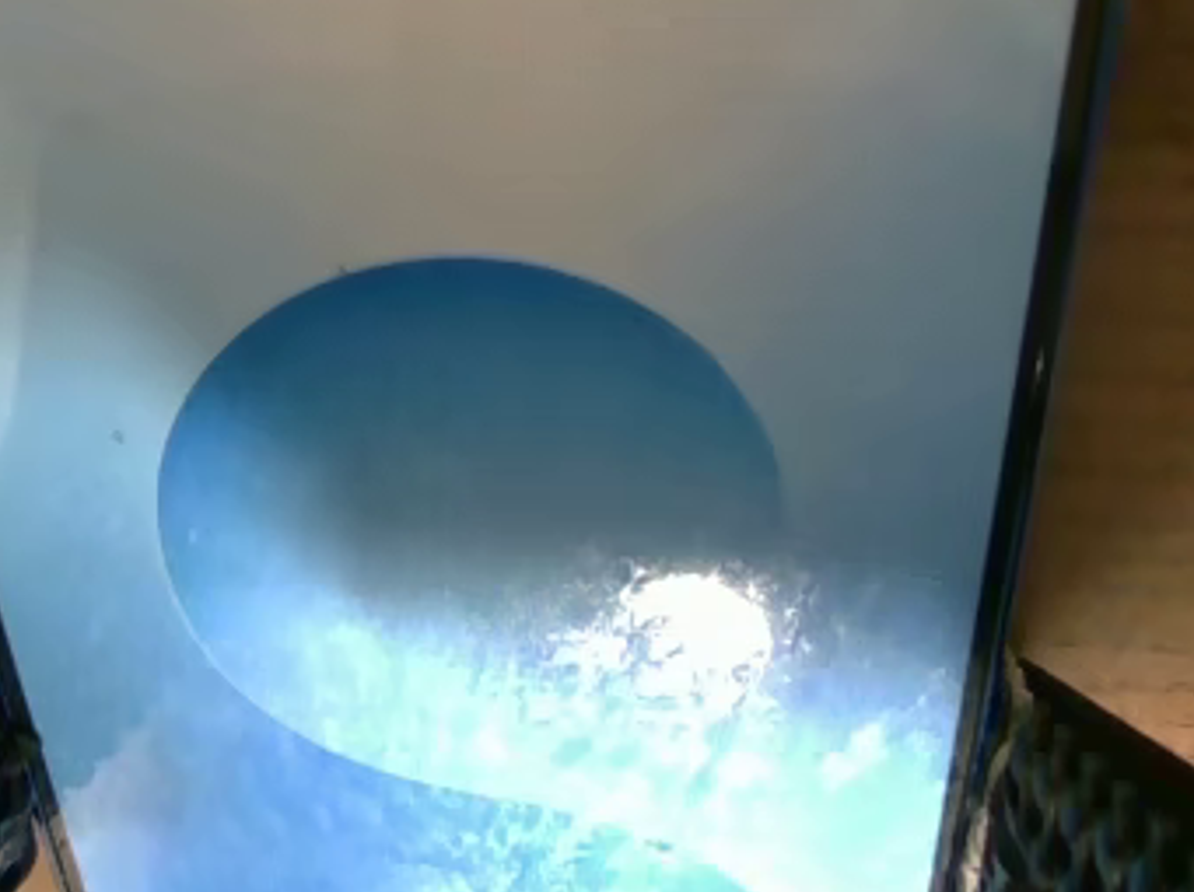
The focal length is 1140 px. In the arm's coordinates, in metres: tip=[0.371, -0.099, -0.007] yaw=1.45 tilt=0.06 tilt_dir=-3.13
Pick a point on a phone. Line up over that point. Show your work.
Phone: pixel (460, 113)
Where the gripper would land: (492, 721)
Error right in the picture: about -0.002 m
Error up in the picture: about 0.053 m
Picture right, in the arm's axes = (cos(yaw), sin(yaw)) = (cos(1.45), sin(1.45)) = (0.121, 0.993)
Picture up, in the arm's axes = (-sin(yaw), cos(yaw)) = (-0.993, 0.121)
Move = error right * picture right + error up * picture up = -0.002 * (0.121, 0.993) + 0.053 * (-0.993, 0.121) = (-0.053, 0.004) m
New position = tip + move = (0.371, -0.099) + (-0.053, 0.004) = (0.318, -0.095) m
Length of the move = sqrt((-0.053)^2 + 0.004^2) = 0.053 m
Lined up before the move (within 0.02 m)? 0.053 >= 0.02, so no
